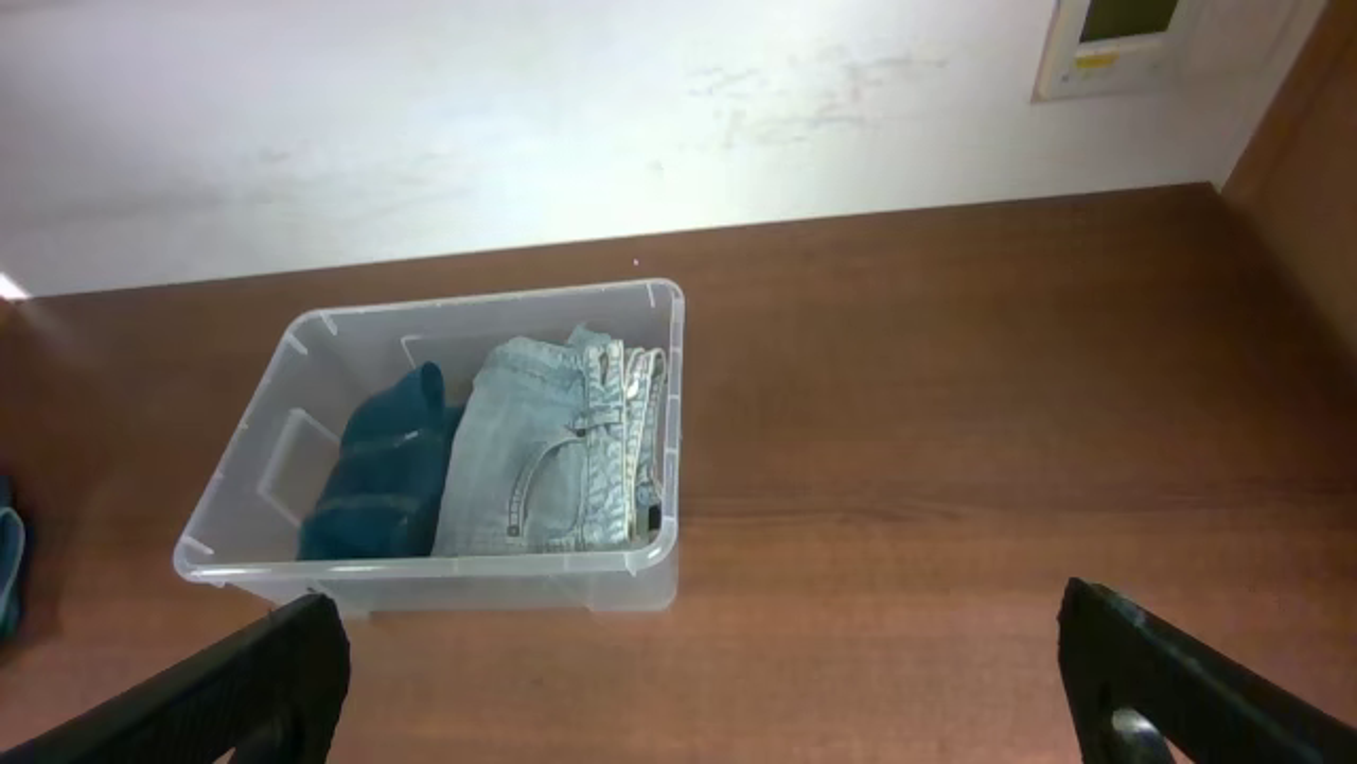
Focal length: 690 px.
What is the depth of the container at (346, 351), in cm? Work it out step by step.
Real span ≈ 28.4 cm
Edge pixels: (427, 303), (432, 608)
Span in the image = sqrt((432 - 427)^2 + (608 - 303)^2) = 305 px
Depth = focal length * real span / span in the image = 690 * 28.4 / 305 = 64.2 cm
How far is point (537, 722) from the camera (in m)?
0.534
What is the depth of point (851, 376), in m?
0.703
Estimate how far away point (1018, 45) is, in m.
0.694
